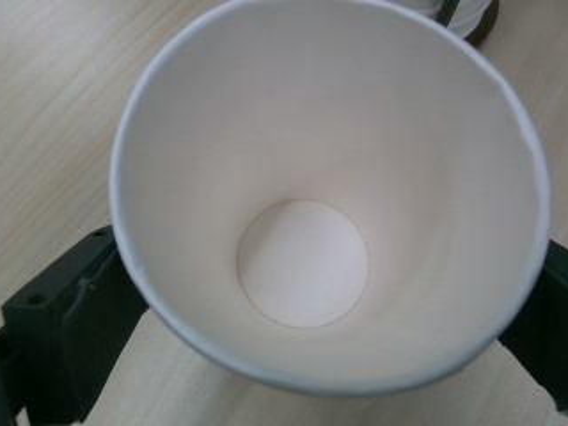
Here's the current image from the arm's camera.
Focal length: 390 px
what is distance of point 134,45 to the camera
Use centimetres. Round it. Number only.
22
what is distance of point 86,371 to the camera
Use centimetres. Round it. Number only.
7
what is distance of point 560,149 to the camera
Use centimetres. Round it. Number only.
20
what is distance of point 71,398 to the camera
Use centimetres. Round it. Number only.
6
what is distance of point 89,361 to the camera
Use centimetres. Round it. Number only.
7
what is distance of point 11,89 to the camera
Use centimetres. Round it. Number only.
21
is the camera less than 33 cm away from point 75,228
(yes/no)
yes
Measure point 11,89 to point 89,361, straight line. Use centimetres. Round it. Number only.
21
